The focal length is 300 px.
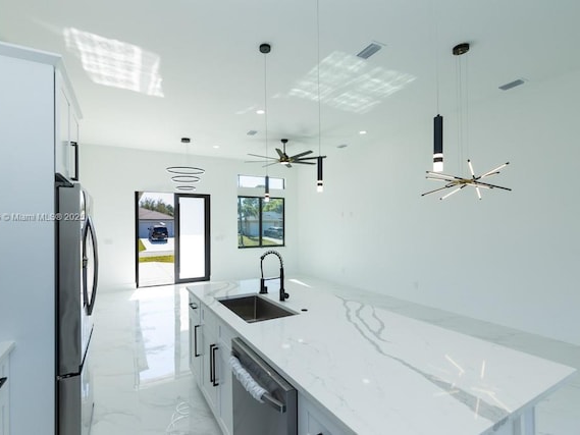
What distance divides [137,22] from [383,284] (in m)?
5.71

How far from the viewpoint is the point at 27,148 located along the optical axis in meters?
1.53

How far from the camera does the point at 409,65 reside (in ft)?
11.0

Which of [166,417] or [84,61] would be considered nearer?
[166,417]

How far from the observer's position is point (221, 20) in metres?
2.53

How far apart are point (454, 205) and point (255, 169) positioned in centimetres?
488

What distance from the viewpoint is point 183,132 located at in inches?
216

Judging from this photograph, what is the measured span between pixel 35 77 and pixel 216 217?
6103 millimetres

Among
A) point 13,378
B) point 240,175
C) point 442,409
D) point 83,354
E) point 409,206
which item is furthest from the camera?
point 240,175

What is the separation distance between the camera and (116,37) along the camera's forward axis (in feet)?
8.72

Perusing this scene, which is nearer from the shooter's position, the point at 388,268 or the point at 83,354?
the point at 83,354

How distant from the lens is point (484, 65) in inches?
134

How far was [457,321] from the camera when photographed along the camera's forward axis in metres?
4.53

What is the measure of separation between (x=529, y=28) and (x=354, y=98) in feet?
6.14

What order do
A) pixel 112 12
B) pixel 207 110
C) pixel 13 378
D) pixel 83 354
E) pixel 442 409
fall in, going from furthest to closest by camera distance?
pixel 207 110 → pixel 112 12 → pixel 83 354 → pixel 13 378 → pixel 442 409

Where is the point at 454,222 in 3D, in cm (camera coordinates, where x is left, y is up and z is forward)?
(-262, -8, 493)

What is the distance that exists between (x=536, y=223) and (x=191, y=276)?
6673 mm

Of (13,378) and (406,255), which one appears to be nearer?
(13,378)

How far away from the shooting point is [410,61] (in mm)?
3269

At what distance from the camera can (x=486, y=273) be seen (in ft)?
14.8

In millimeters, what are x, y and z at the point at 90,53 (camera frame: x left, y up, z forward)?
(1985, 1628, 2901)

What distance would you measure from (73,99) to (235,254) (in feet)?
19.7

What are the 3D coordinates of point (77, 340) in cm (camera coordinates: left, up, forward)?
(119, -69, 164)
